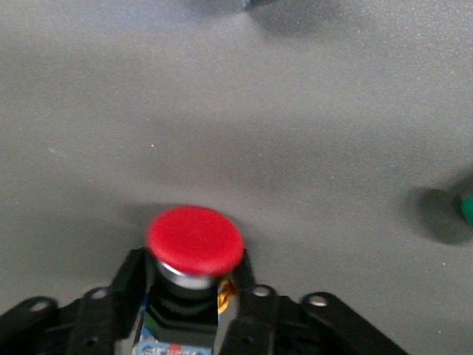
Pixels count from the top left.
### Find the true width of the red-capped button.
Probably around 1.6 inches.

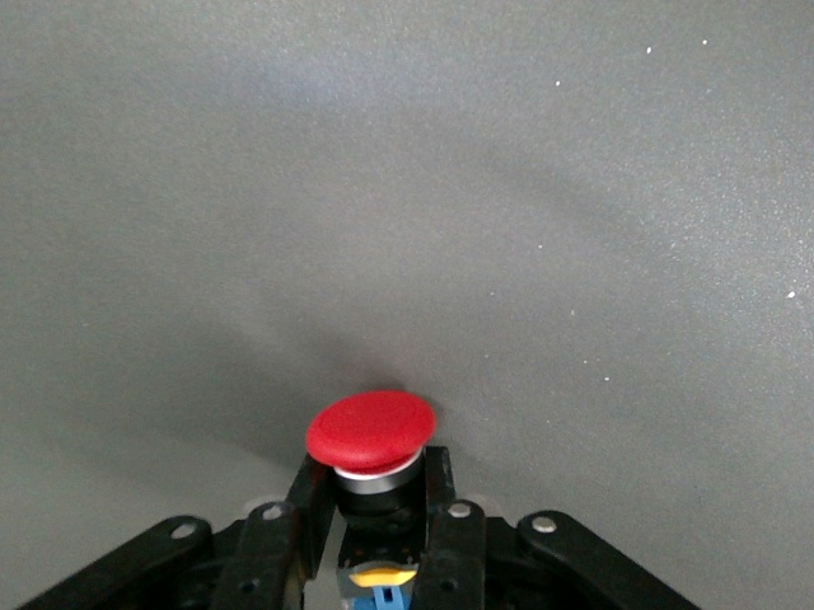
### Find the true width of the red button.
Probably around 1.4 inches.

